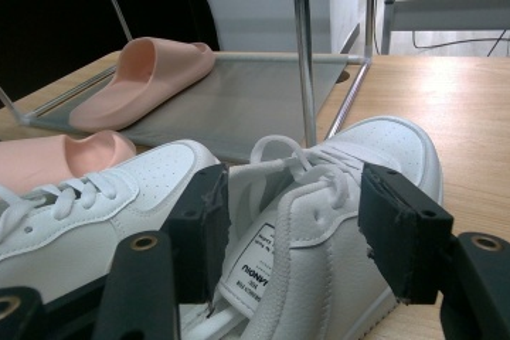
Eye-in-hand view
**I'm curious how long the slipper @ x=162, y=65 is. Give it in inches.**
About 8.0 in.

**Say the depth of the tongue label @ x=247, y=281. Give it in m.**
About 0.156 m.

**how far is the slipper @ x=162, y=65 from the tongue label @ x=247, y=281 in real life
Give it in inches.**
About 14.3 in.

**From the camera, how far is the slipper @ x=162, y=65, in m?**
About 0.426 m.

